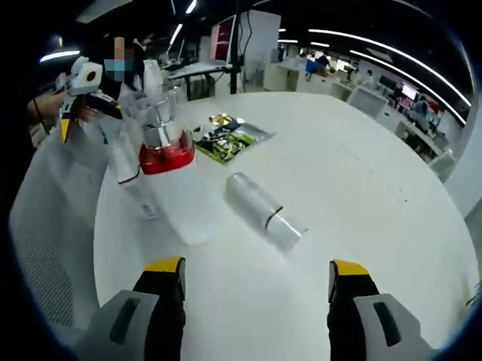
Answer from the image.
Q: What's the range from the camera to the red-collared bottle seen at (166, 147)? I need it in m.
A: It's roughly 0.082 m from the lens.
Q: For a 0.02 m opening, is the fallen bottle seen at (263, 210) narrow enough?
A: no
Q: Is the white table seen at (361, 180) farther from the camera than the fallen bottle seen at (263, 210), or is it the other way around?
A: the white table
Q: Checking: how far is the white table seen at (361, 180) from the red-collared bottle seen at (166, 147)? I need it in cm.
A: They're about 34.2 cm apart.
